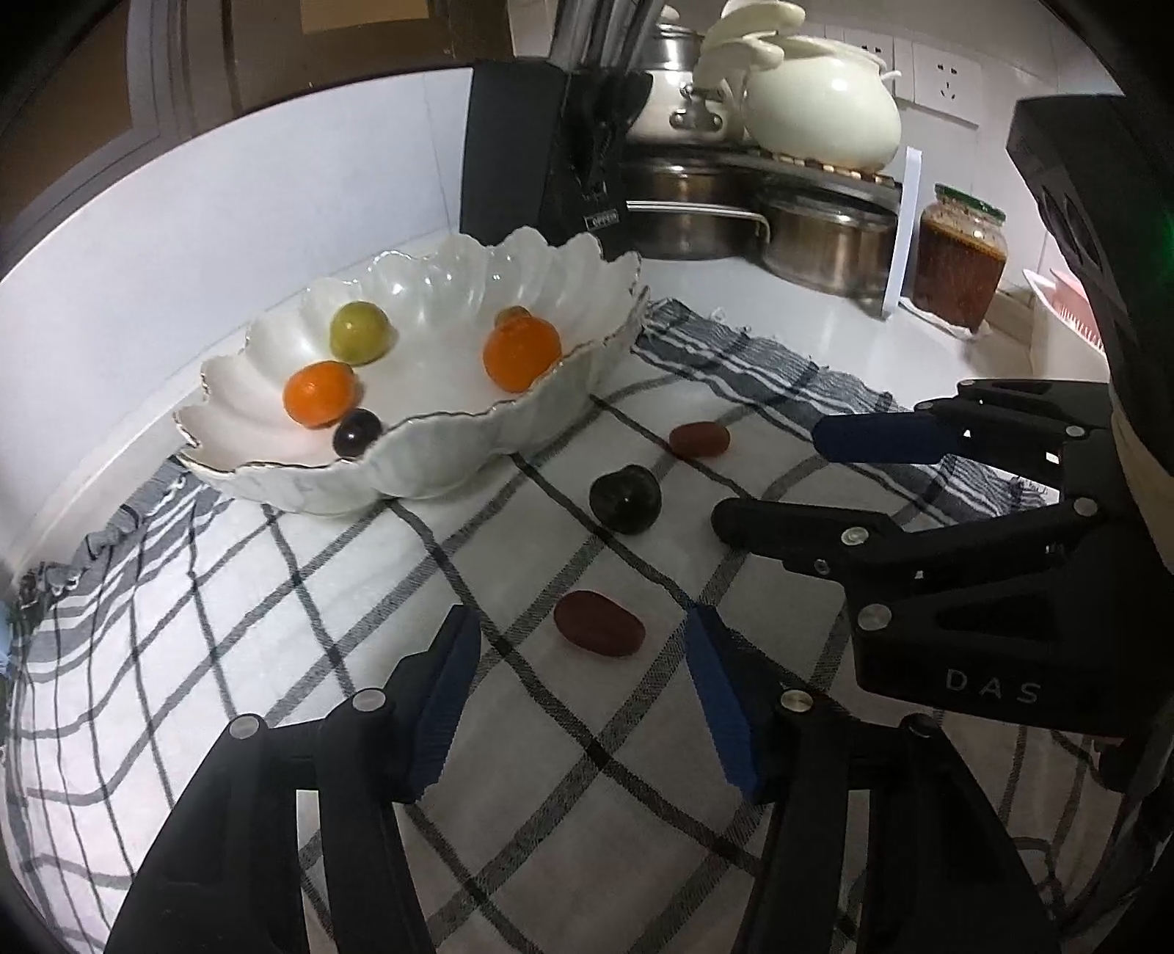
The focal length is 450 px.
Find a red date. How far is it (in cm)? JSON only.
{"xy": [599, 623], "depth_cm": 14.7}
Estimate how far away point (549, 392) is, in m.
0.16
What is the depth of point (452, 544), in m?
0.19
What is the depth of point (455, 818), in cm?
11.2
